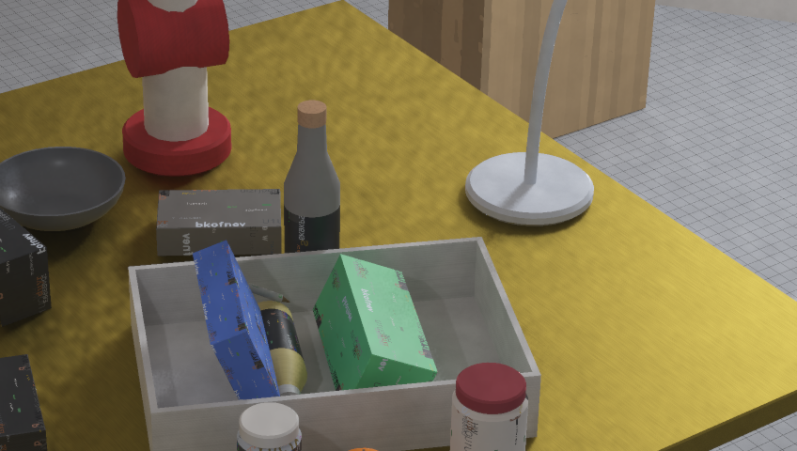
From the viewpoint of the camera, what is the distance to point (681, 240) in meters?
2.422

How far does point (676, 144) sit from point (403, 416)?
2261 mm

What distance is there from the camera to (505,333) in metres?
2.170

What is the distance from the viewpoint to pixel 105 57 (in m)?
4.490

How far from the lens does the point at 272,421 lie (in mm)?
1949

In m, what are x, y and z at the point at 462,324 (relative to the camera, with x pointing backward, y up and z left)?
(-2.260, -0.106, -0.069)

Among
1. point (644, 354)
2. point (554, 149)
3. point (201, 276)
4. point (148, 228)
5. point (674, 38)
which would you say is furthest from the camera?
point (674, 38)

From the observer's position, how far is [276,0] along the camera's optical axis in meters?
4.747

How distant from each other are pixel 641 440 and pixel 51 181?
800 mm

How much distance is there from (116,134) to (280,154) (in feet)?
0.686

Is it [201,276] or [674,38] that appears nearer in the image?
[201,276]

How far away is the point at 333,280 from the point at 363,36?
72.8cm

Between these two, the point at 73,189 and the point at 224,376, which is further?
the point at 73,189

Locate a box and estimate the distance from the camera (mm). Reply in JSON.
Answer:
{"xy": [370, 328], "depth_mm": 2087}

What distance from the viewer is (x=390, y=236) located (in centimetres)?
241.6

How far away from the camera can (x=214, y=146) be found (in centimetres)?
252.2

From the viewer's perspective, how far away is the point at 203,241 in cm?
236.3

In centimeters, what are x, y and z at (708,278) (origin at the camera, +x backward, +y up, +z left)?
(-235.4, -5.9, -34.5)
